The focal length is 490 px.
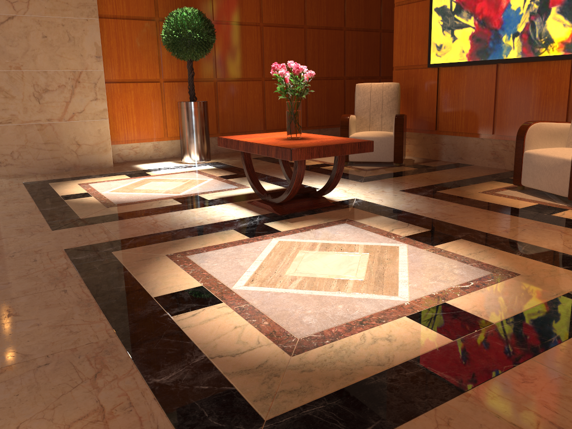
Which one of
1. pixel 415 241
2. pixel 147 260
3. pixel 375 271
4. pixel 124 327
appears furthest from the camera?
pixel 415 241

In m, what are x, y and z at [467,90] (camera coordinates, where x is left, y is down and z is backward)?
(-2.07, -1.19, -5.65)

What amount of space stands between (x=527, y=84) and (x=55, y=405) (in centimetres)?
506

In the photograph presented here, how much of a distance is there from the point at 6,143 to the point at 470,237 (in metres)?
5.11

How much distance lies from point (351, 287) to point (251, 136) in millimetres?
2150

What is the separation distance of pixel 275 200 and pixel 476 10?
10.9ft

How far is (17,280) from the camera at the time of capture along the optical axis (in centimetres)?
253

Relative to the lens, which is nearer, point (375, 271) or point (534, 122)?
point (375, 271)

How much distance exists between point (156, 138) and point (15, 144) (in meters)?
1.79

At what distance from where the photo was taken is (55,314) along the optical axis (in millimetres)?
2126

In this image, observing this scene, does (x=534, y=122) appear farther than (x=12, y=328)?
Yes

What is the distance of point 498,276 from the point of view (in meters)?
2.42

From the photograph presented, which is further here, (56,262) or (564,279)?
(56,262)

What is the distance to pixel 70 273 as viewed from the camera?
2598 mm

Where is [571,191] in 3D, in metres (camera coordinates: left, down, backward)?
(-2.16, -0.03, -3.75)

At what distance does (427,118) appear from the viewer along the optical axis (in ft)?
20.3

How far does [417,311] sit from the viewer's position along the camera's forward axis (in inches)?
81.4

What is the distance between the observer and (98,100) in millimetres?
6086

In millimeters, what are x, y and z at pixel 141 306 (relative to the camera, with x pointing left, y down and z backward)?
(638, 494, -2177)

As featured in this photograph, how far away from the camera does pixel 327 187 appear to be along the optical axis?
3.83m

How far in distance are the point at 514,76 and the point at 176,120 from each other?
14.2 ft

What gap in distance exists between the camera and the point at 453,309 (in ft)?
6.81

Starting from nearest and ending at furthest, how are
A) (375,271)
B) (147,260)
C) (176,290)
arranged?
1. (176,290)
2. (375,271)
3. (147,260)
